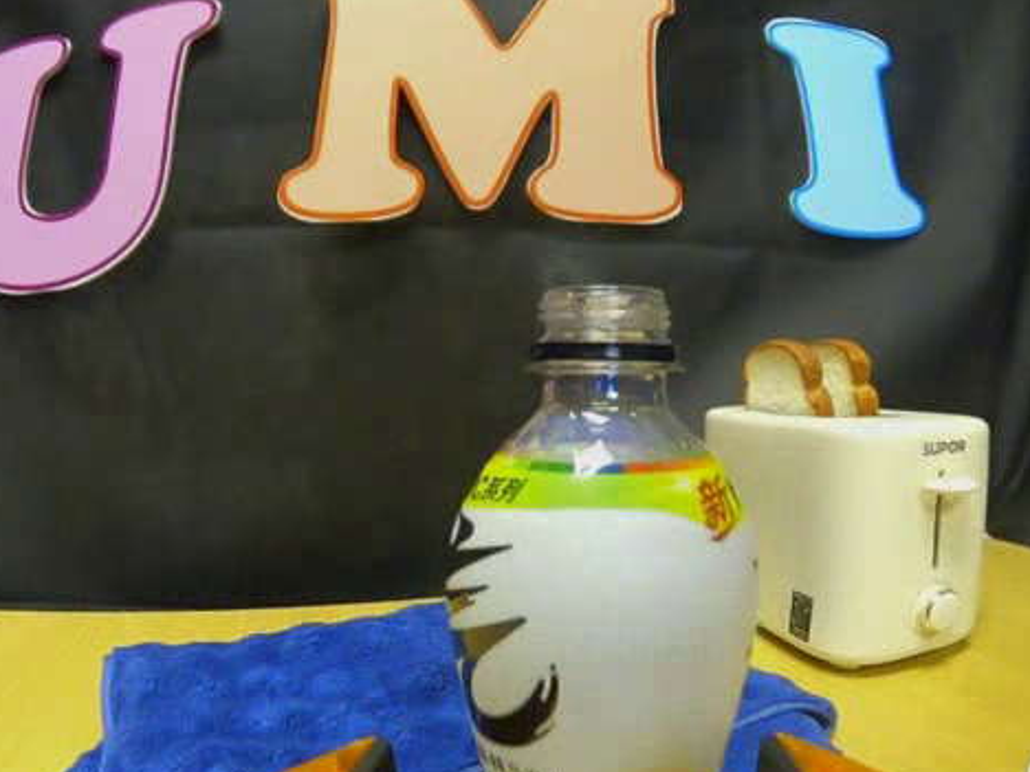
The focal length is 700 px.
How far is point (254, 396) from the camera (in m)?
0.577
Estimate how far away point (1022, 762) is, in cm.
26.2
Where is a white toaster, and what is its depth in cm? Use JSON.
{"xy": [861, 484], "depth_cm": 38.8}
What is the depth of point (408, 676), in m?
0.297
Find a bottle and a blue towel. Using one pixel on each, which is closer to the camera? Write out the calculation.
Bottle: at (608, 546), depth ≈ 11.8 cm
Blue towel: at (225, 711), depth ≈ 26.3 cm
Compare the depths: 11.8 < 26.3
Answer: bottle
